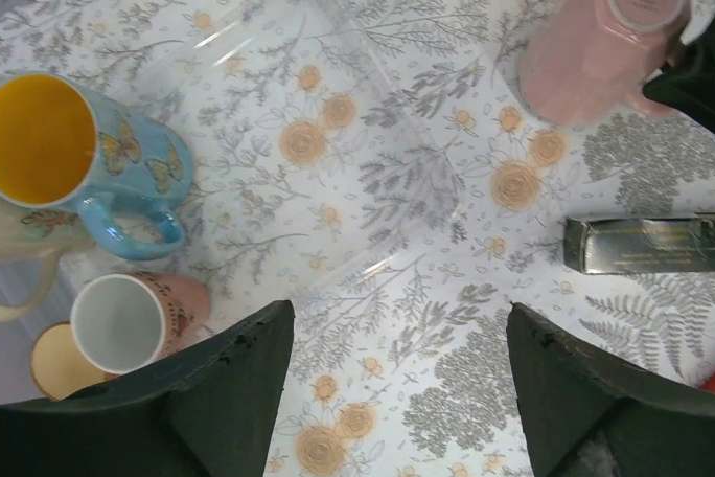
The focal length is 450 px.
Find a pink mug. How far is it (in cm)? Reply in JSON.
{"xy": [141, 311], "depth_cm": 32.4}
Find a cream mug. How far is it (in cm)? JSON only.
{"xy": [8, 232], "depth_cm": 30.1}
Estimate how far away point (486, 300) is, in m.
0.376
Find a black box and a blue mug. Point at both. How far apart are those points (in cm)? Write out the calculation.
Black box: pixel (701, 241), depth ≈ 31.8 cm
Blue mug: pixel (73, 154), depth ≈ 33.4 cm
Difference across the image ≈ 46.6 cm
Depth difference = 33.4 − 31.8 = 1.6 cm
Straight-line distance = √(difference across the image² + depth difference²) = √(46.6² + 1.6²) = 46.6 cm
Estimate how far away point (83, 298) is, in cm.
30.4
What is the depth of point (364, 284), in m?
0.382
